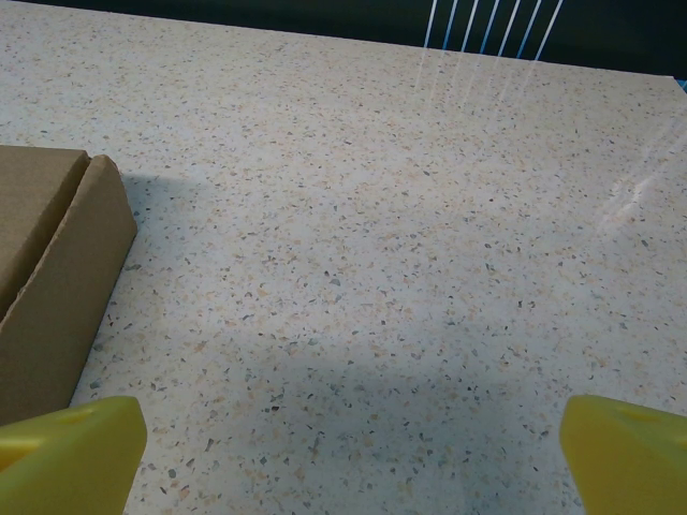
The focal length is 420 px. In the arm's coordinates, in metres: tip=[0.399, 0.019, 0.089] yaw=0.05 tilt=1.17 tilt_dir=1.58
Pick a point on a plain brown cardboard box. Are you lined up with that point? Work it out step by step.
Plain brown cardboard box: pixel (68, 225)
Where the gripper would land if it went straight down: (331, 496)
Error right in the image ≈ -0.104 m
Error up in the image ≈ 0.078 m
Image right, in the arm's axes = (cos(yaw), sin(yaw)) = (cos(0.05), sin(0.05)) = (0.999, 0.050)
Image up, in the arm's axes = (-sin(yaw), cos(yaw)) = (-0.050, 0.999)
Move = error right · image right + error up · image up = -0.104 · (0.999, 0.050) + 0.078 · (-0.050, 0.999) = (-0.108, 0.073) m
Goal = tip + move = (0.399, 0.019) + (-0.108, 0.073) = (0.291, 0.092) m
Distance to move = √((-0.108)² + 0.073²) = 0.130 m
Lined up (within 0.02 m)? 0.130 ≥ 0.02, so no
